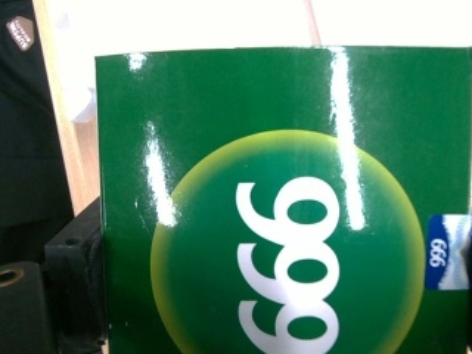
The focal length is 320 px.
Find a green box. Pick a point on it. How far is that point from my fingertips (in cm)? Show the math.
Where the fingertips would meet: pixel (268, 195), depth ~ 11.2 cm
Green box: pixel (285, 152), depth ~ 6.3 cm
Ahead = object depth - fingertip depth = 6.3 - 11.2 = -4.9 cm
Right of the fingertips ~ 0.0 cm
Down from the fingertips ~ -1.1 cm
Straight-line distance = sqrt(ahead**2 + right**2 + down**2) = sqrt((-4.9)**2 + 0.0**2 + (-1.1)**2) = 5.0 cm
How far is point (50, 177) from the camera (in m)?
0.287
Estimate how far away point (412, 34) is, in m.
0.309
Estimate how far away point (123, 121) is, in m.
0.066
